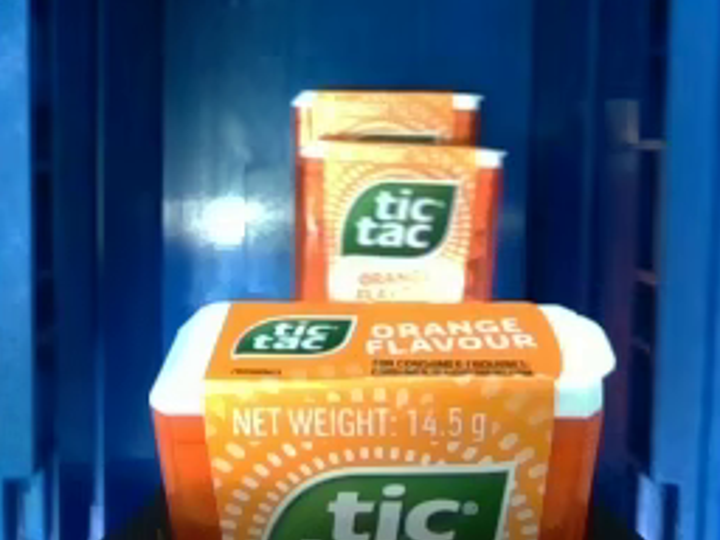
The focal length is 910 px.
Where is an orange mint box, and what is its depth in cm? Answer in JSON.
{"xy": [375, 428], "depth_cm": 7.4}
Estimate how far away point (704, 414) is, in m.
0.12
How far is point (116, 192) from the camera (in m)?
0.16
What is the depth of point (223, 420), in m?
0.07
